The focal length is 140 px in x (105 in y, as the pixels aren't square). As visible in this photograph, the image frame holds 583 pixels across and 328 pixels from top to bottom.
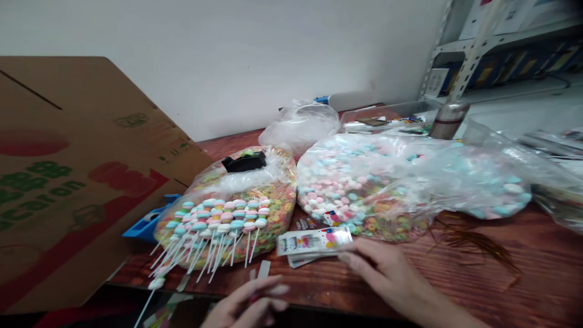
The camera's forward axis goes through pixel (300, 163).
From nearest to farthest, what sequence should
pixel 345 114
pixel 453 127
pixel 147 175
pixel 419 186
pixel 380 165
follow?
pixel 419 186
pixel 380 165
pixel 453 127
pixel 147 175
pixel 345 114

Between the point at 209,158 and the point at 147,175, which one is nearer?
the point at 147,175

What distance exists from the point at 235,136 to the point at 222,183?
82.2 centimetres

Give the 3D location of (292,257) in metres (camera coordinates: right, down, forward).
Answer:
(-0.019, 0.298, 0.342)

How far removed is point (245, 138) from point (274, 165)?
0.732 meters

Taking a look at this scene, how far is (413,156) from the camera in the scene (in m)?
0.410

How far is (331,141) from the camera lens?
46.7cm

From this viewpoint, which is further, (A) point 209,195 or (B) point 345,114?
(B) point 345,114

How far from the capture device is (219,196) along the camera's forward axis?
1.448 feet

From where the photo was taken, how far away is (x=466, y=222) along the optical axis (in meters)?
0.322

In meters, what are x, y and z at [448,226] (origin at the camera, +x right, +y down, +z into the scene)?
(0.333, 0.189, 0.321)

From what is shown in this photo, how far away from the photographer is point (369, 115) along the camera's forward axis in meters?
0.786

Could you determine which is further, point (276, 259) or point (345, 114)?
point (345, 114)

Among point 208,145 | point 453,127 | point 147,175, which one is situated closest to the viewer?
point 453,127

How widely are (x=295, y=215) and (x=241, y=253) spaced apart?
181mm

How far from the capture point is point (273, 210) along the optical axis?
1.277 feet

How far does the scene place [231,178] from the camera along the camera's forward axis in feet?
1.519

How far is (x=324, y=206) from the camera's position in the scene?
388 millimetres

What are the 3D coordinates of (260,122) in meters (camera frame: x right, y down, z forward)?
(-0.343, -0.459, 1.220)

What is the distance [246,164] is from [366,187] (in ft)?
1.287

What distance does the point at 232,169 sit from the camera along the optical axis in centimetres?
51.5

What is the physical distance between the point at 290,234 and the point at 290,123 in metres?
0.431

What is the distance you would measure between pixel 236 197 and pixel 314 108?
0.510 m
